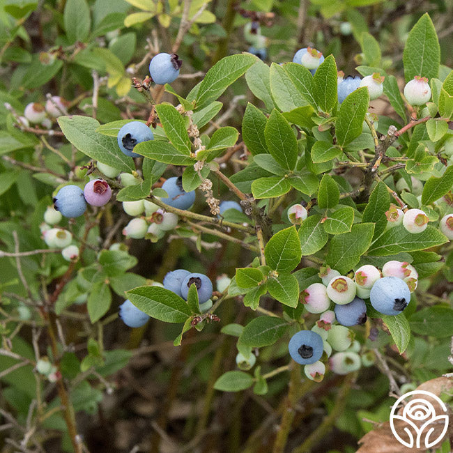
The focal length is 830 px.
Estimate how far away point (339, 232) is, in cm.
26.1
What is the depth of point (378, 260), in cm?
27.2
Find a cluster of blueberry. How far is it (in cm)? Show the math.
Position in the image: (348, 313)
Endpoints: (300, 362), (400, 262)
Span in the image = sqrt((400 - 300)^2 + (362 - 262)^2) = 141 px
True span: about 4.6 cm
Distance from the camera = focal length * true span / span in the image = 830 * 4.6 / 141 = 27.1 cm
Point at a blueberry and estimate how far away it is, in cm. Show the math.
Position in the image: (389, 295)
Endpoints: (369, 299), (410, 292)
Span in the image = sqrt((410 - 369)^2 + (299 - 292)^2) = 42 px
True span: about 1.2 cm
Distance from the camera = focal length * true span / span in the image = 830 * 1.2 / 42 = 23.7 cm
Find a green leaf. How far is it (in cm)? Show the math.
Position in the image: (405, 240)
Endpoints: (368, 250), (444, 236)
Span in the image = sqrt((444 - 368)^2 + (250 - 236)^2) = 77 px
True span: about 2.5 cm
Distance from the camera = focal length * true span / span in the image = 830 * 2.5 / 77 = 26.9 cm
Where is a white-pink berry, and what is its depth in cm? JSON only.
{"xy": [315, 298], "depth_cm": 26.8}
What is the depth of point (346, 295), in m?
0.26
